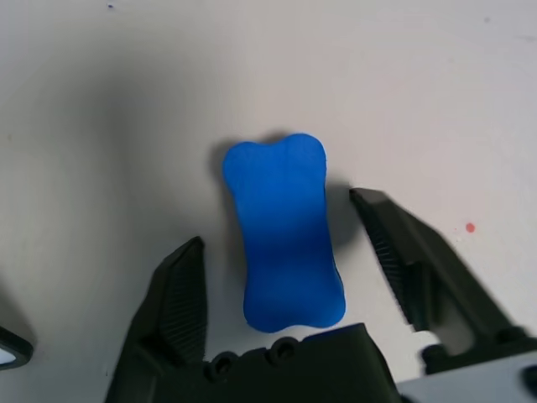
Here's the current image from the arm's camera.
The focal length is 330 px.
**Question:** Before the grasp: does the eraser fit within a 8 centimetres grip aperture? Write 1 for yes and 0 for no.
**Answer:** 1

**Question:** What is the distance between the camera and the eraser in centimetres?
**Answer:** 12.6 centimetres.

**Question:** How long is the eraser please in centimetres?
**Answer:** 7.2 centimetres.

